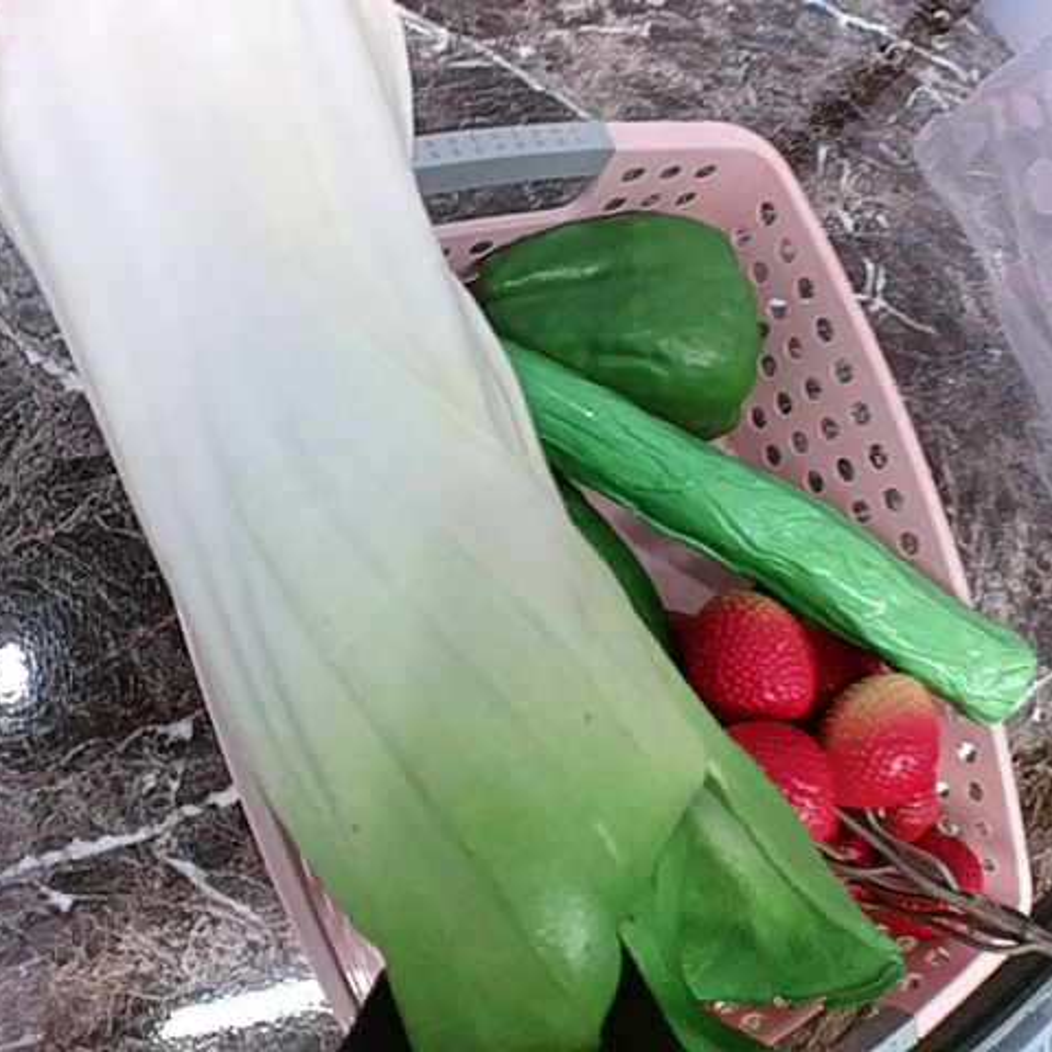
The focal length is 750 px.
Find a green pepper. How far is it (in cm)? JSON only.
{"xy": [638, 301], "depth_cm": 20.7}
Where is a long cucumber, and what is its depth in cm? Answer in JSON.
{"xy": [761, 527], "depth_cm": 18.8}
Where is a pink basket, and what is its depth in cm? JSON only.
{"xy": [825, 426], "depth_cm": 22.2}
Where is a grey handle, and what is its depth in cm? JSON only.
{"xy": [478, 158], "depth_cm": 18.3}
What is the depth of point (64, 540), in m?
0.214
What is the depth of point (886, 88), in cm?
38.8
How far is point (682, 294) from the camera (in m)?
0.209
